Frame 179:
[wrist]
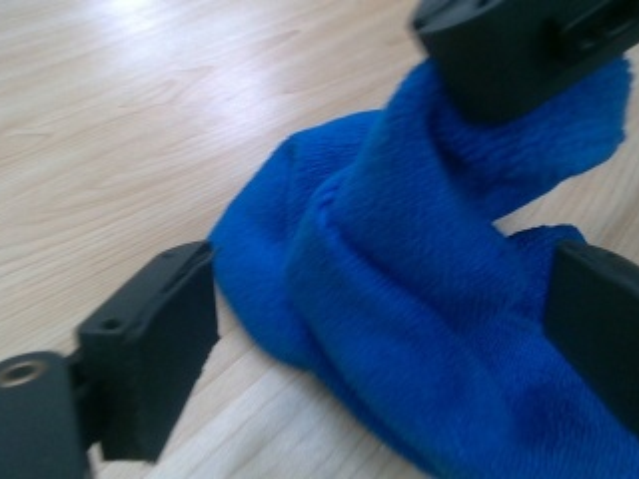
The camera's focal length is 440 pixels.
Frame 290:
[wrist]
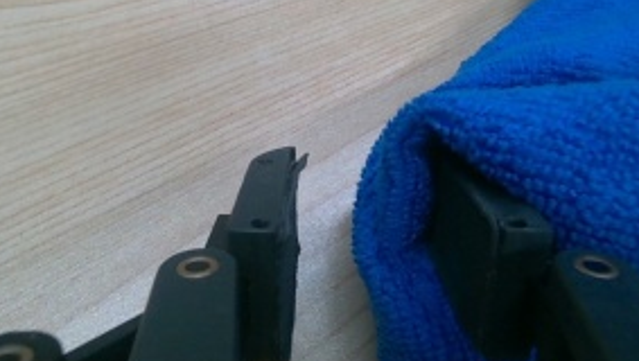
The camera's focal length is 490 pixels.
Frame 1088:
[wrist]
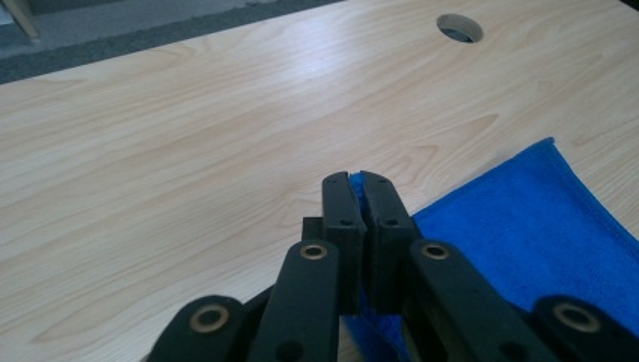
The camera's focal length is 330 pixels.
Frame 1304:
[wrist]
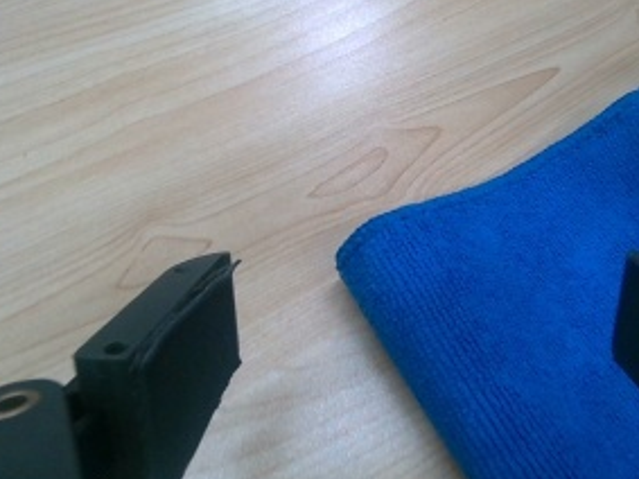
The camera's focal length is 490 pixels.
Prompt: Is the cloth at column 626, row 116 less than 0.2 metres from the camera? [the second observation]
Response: yes

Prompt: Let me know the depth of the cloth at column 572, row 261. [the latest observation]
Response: about 0.156 metres

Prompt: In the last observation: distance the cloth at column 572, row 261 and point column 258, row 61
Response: about 0.151 metres

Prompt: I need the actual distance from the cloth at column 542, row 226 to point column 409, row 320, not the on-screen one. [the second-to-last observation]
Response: about 0.183 metres

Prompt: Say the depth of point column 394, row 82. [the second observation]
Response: about 0.153 metres

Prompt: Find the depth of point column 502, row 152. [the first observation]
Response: about 0.090 metres

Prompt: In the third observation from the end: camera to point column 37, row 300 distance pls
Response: about 0.112 metres

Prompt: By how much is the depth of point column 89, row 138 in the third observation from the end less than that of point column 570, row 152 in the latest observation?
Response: 0.042 metres

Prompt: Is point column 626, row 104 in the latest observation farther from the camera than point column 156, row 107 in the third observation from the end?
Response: yes

